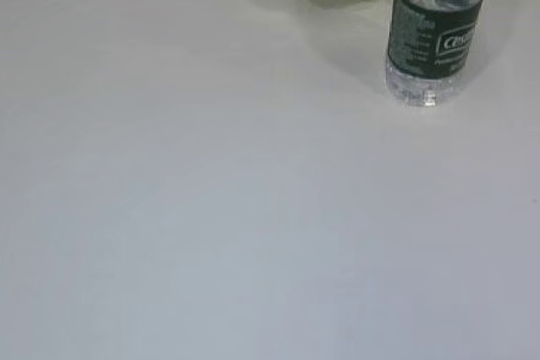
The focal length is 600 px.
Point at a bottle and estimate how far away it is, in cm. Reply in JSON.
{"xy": [432, 27], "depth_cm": 39.9}
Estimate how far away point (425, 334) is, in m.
0.361
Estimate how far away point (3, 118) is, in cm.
44.4
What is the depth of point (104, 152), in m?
0.431
